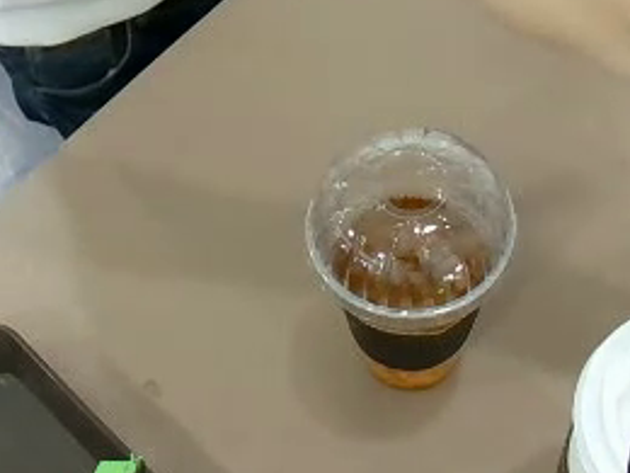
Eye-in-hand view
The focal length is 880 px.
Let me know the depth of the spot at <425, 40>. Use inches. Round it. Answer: 25 inches
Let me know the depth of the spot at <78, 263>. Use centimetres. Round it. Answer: 56 centimetres
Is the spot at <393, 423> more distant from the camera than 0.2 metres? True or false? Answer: true
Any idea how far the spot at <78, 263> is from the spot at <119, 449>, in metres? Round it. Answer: 0.14 metres
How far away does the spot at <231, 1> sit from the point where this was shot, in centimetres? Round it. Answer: 66 centimetres
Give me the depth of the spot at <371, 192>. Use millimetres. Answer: 372 millimetres
